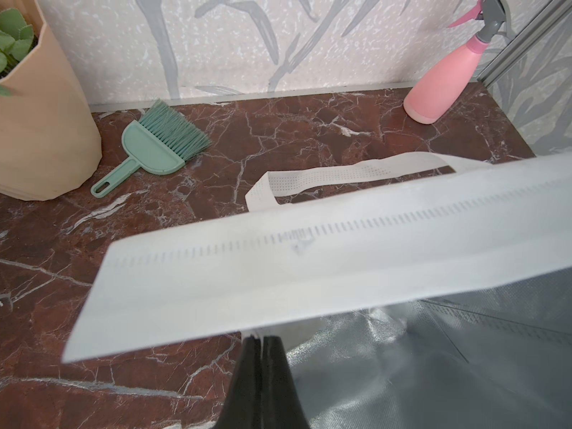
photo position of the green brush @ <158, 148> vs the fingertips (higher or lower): higher
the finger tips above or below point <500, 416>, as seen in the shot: above
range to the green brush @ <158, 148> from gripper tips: 39 cm
